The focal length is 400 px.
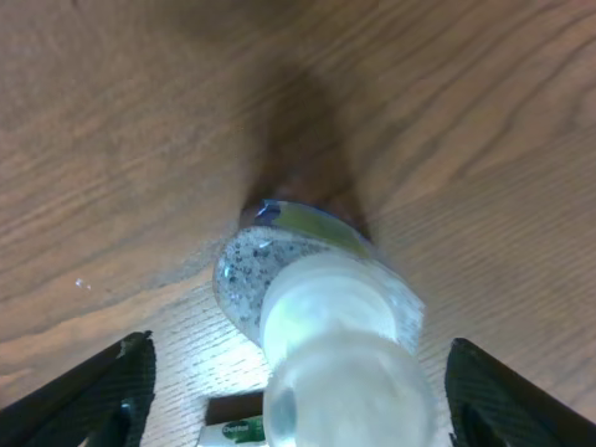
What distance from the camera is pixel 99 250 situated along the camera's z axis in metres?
0.24

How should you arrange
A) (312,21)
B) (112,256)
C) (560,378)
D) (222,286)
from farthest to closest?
(560,378)
(112,256)
(312,21)
(222,286)

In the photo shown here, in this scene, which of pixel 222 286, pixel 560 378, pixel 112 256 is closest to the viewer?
pixel 222 286

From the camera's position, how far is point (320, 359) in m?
0.08

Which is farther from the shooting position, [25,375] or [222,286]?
[25,375]

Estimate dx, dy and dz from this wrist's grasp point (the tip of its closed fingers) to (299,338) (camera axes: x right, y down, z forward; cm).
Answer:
(0.1, -0.5, 1.0)

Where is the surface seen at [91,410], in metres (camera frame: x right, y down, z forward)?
(-0.036, 0.032, 0.069)

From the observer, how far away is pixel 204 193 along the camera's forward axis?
9.19 inches

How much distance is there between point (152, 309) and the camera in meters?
0.24

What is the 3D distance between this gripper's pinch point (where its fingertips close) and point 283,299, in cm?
2.5

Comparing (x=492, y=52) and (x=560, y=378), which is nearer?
(x=492, y=52)

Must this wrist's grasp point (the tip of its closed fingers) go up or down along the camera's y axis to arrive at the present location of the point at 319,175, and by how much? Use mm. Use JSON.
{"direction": "up", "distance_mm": 62}

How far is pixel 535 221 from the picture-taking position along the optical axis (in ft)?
0.79

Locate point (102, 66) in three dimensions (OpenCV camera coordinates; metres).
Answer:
(-0.108, -0.087, 0.219)

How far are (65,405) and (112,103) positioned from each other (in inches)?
7.86

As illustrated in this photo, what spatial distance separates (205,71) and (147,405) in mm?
181

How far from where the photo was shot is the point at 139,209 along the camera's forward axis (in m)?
0.23

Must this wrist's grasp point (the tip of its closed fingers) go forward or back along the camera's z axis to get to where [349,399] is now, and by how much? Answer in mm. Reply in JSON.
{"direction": "back", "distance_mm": 22}

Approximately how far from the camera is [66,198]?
0.23m

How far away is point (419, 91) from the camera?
0.743 ft

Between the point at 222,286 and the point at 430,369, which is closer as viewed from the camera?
the point at 222,286

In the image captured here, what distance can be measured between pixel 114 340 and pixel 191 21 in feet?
0.63

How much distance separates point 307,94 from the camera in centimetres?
22.5

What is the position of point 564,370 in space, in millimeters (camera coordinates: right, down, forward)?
(173, 95, 260)

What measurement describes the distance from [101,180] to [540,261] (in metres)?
0.27

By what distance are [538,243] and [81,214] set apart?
274mm

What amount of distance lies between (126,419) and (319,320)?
0.161 feet
